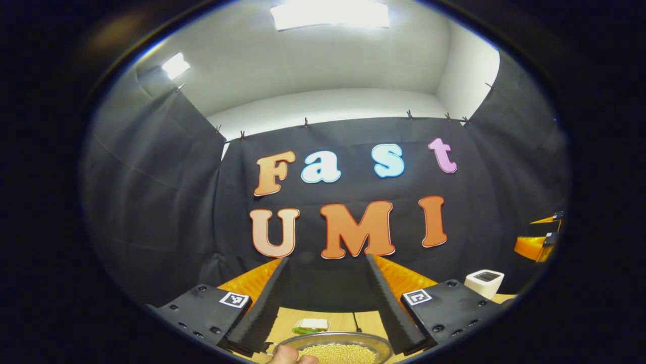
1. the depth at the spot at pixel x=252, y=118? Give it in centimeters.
200.6 centimeters
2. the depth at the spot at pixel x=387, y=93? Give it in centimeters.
194.0 centimeters
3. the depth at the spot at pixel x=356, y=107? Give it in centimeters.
188.5 centimeters
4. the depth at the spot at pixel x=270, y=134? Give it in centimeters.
112.4 centimeters
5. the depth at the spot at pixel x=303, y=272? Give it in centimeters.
67.7 centimeters
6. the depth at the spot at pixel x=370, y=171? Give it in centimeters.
83.4 centimeters
